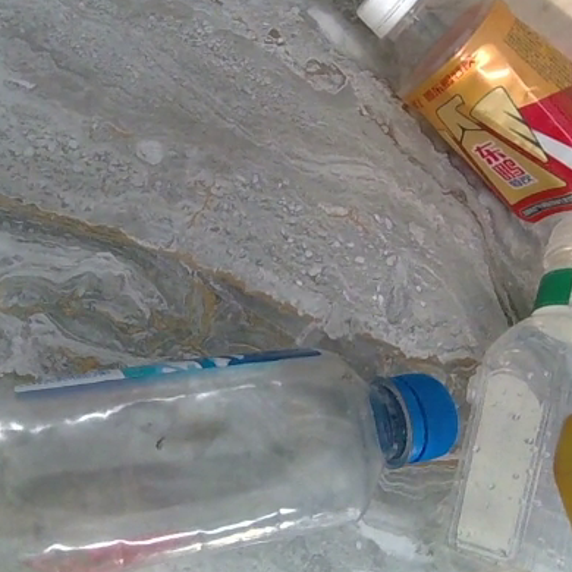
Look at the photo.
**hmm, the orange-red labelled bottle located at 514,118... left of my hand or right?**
right

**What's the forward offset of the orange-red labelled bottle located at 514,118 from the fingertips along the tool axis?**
16.9 centimeters

